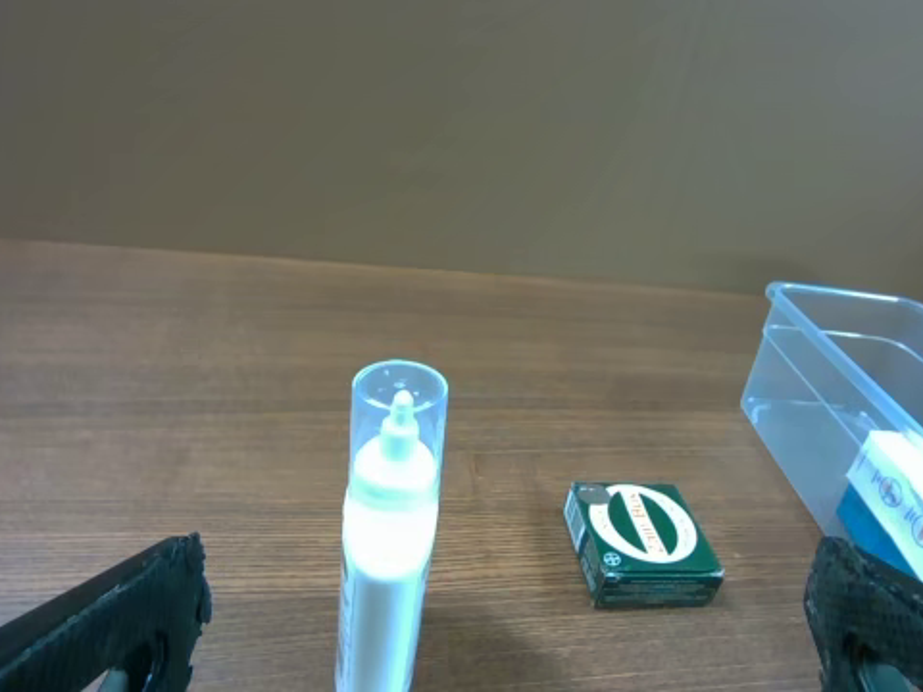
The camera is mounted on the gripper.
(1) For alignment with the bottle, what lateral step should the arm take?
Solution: Left: 1.5 inches.
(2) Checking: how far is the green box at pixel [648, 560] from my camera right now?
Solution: 11.8 inches.
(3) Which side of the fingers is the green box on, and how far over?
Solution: Right: 2.6 inches.
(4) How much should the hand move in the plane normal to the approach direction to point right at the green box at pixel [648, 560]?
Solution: Right: 2.6 inches and down: 6.0 inches.
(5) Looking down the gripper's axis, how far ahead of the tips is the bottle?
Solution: 2.6 inches.
